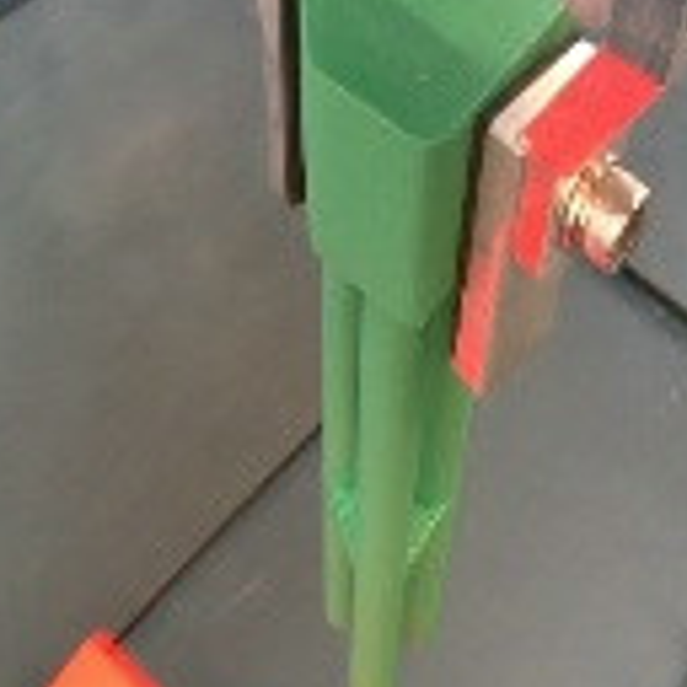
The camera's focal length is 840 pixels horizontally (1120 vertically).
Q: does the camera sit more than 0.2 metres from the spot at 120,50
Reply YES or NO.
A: YES
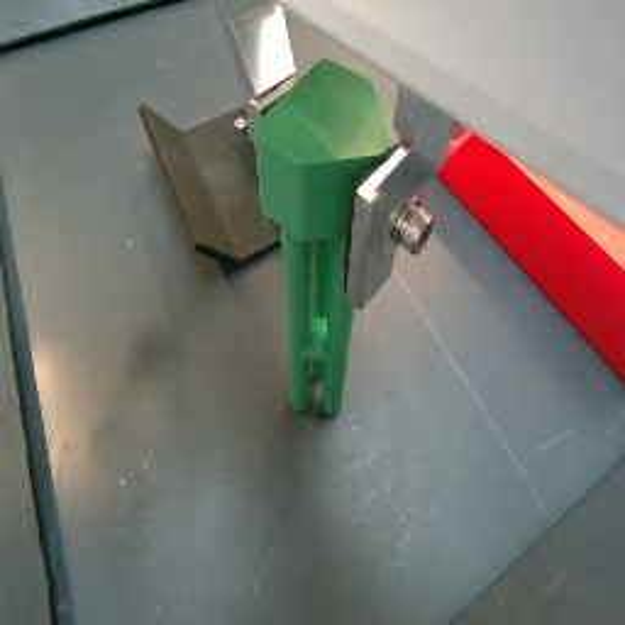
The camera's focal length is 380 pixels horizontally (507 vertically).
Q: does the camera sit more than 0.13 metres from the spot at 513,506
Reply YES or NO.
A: YES
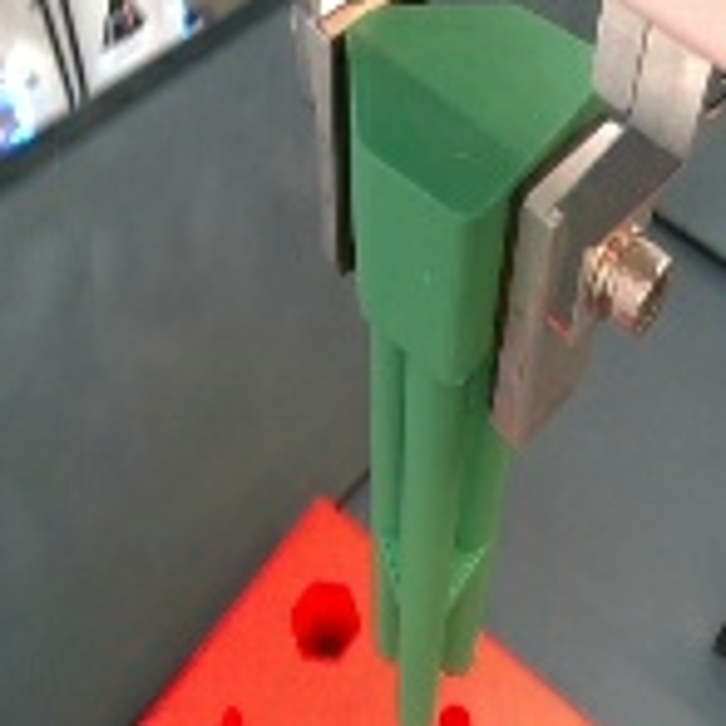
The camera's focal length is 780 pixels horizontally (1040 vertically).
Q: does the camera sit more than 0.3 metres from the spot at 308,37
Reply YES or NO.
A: NO
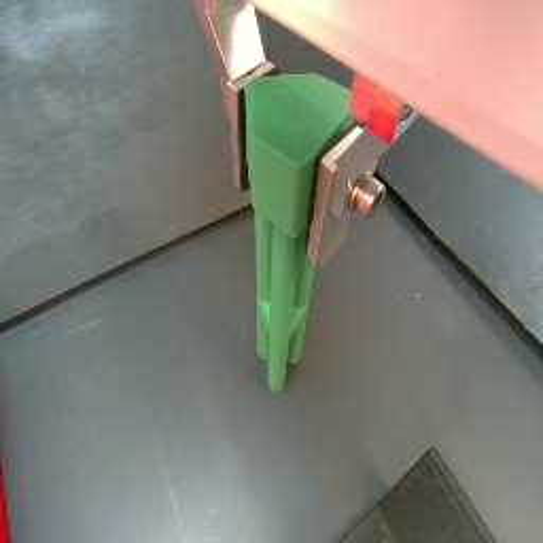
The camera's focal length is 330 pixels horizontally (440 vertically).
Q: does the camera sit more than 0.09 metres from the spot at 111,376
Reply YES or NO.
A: YES
